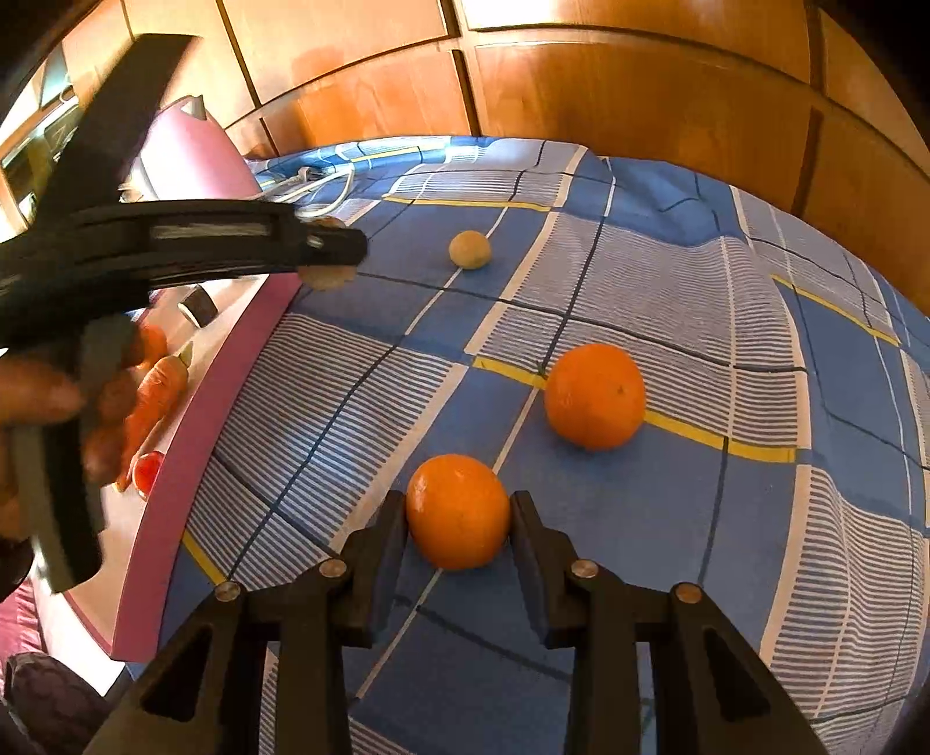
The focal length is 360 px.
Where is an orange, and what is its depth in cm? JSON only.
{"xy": [458, 511], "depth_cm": 10.3}
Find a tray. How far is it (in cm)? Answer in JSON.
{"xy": [192, 419], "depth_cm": 15.4}
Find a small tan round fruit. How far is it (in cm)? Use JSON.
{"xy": [469, 250], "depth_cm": 20.6}
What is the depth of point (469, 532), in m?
0.102
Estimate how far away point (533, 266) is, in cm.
20.9
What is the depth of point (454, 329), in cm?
18.8
